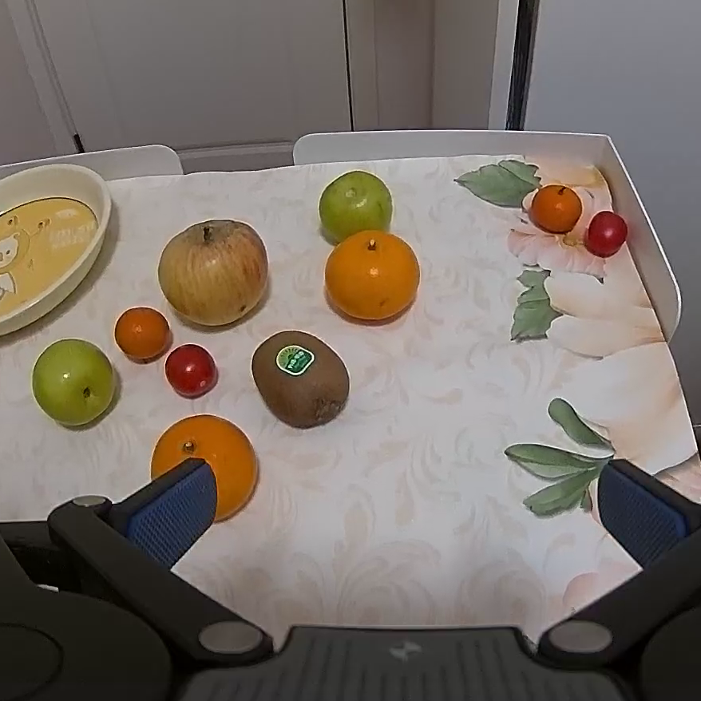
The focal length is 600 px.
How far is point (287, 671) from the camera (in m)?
0.052
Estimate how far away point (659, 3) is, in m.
0.444
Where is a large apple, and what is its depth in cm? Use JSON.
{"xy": [73, 378], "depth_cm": 31.9}
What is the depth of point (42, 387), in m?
0.317
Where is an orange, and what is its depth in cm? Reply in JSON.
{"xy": [206, 437], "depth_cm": 29.4}
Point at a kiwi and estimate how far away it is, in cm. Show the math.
Location: (299, 375)
Opposite edges: (276, 334), (327, 422)
Size in pixels = √((327 - 276)² + (422 - 334)²) = 102 px
True size ≈ 5.9 cm
Distance = focal length × true size / size in pixels = 600 × 5.9 / 102 = 34.7 cm
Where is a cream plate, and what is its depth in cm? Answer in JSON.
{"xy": [16, 249], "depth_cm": 44.1}
